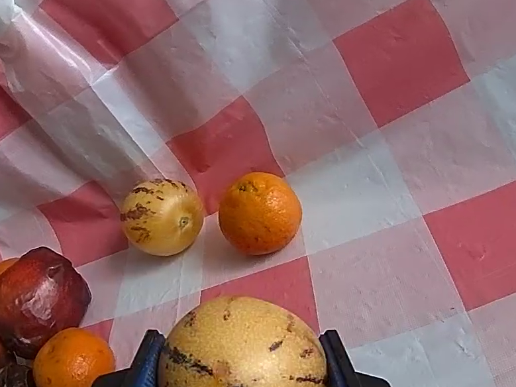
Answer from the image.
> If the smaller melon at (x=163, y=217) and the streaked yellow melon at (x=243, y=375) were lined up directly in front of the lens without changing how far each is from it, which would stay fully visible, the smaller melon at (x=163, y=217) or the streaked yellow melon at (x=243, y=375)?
The streaked yellow melon
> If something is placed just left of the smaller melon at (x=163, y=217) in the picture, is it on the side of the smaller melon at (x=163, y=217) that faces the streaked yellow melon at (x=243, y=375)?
No
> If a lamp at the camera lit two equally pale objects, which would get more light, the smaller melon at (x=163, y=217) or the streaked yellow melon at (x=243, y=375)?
The streaked yellow melon
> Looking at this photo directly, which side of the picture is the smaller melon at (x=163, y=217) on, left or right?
Left
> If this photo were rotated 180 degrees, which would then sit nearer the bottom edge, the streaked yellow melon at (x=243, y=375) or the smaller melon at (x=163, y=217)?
The smaller melon
